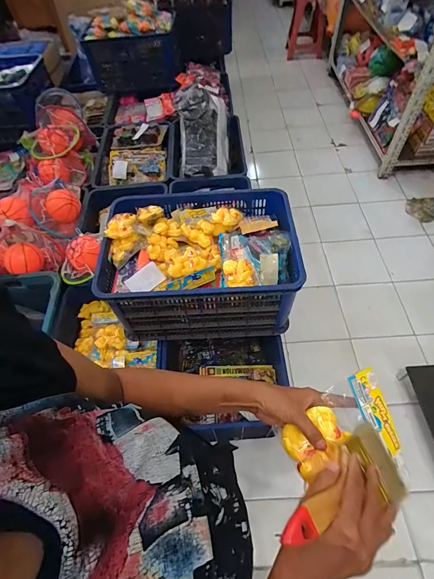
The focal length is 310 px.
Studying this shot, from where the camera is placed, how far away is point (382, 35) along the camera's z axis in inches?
76.20

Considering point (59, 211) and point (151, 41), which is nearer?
point (59, 211)

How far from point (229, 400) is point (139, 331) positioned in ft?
2.361

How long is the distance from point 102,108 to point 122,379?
2478 mm

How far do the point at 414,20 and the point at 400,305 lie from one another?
5.553ft

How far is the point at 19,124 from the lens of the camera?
2.117m

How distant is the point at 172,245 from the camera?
1.018 m

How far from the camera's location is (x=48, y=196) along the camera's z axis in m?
1.566

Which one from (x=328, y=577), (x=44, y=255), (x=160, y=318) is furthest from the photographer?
(x=44, y=255)

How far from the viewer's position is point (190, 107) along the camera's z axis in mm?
1564

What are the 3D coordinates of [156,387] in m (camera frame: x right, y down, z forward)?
(-0.081, 0.132, 0.411)

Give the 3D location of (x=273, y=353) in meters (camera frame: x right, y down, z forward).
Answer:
(0.245, 0.281, 1.341)

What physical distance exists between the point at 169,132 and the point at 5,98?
1.199 m

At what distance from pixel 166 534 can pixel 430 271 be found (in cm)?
180.5

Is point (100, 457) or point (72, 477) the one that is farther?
point (100, 457)

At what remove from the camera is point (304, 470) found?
375mm

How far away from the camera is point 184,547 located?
0.730 ft

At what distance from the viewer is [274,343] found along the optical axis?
133.4cm

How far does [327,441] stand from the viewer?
376 millimetres

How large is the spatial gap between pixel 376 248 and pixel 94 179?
5.432ft

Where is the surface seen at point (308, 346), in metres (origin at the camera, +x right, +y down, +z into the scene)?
(0.429, 0.268, 1.437)

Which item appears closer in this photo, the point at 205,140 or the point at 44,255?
the point at 44,255

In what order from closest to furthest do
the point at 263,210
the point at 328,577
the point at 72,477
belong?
the point at 72,477, the point at 328,577, the point at 263,210
